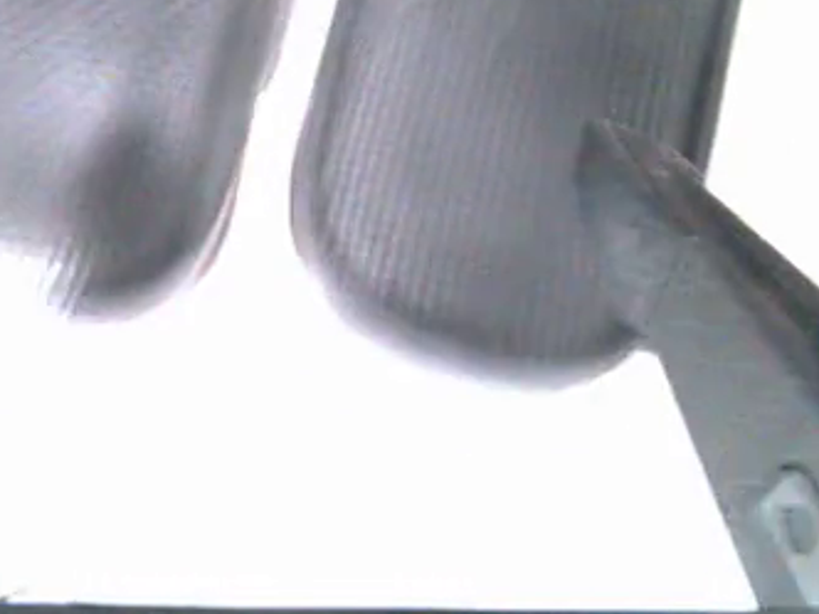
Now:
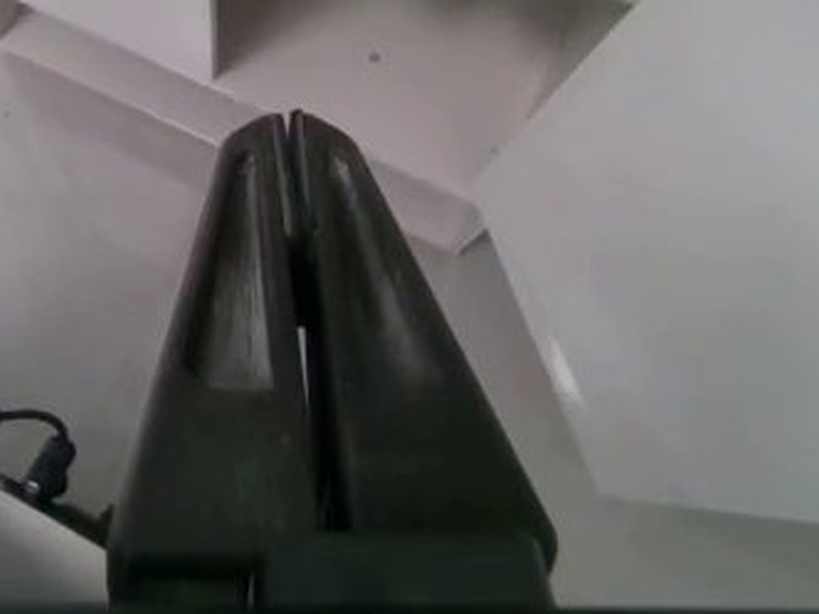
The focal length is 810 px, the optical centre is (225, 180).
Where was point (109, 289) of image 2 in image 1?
out of view
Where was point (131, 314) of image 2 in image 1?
out of view
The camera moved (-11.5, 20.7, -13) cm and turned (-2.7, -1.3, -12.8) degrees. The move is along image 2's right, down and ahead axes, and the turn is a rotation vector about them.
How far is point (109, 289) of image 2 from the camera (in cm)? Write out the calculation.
Match in image 1: out of view, so can't triangulate
Estimated depth: about 82.8 cm
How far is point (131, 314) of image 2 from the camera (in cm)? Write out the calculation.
Match in image 1: out of view, so can't triangulate
Estimated depth: about 82.0 cm
